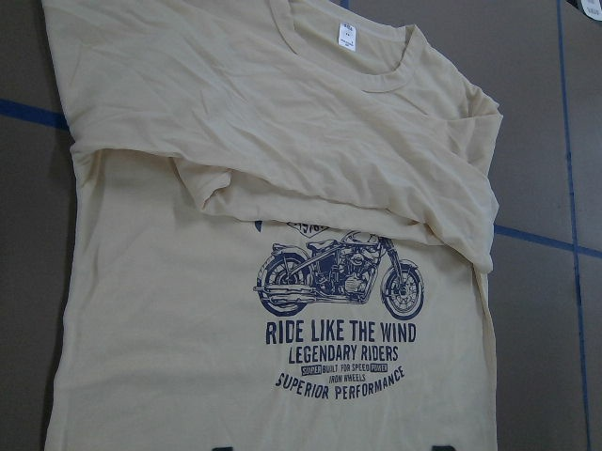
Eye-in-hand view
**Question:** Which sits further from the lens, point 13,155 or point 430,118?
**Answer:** Point 430,118 sits farther back.

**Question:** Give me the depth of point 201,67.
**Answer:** It's 33.1cm away.

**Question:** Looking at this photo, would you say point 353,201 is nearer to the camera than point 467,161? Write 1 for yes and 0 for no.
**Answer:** 1

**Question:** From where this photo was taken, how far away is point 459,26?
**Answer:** 52.3cm from the camera.

